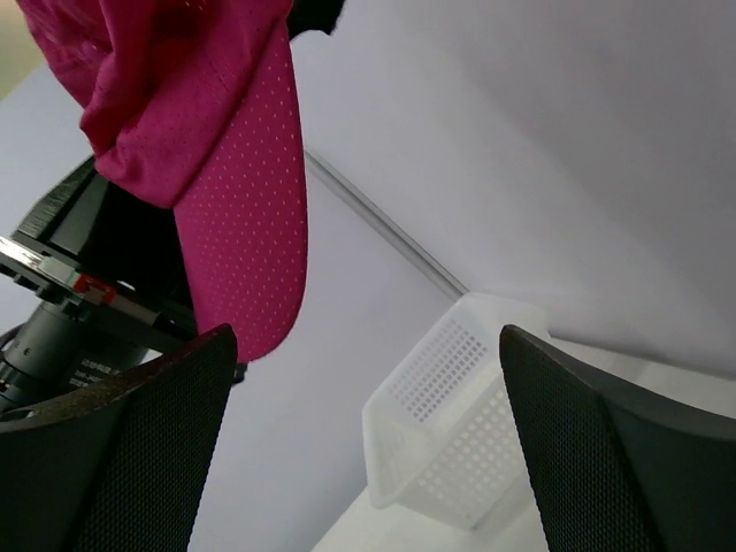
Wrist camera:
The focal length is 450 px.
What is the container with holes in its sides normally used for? It is normally used for holding and storing small items.
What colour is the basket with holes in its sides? The basket is white.
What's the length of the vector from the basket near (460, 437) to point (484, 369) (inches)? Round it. About 13in, straight-line.
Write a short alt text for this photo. Robot gripper's view of cloth and a basket
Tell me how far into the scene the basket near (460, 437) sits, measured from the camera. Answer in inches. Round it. I'd estimate 17in.
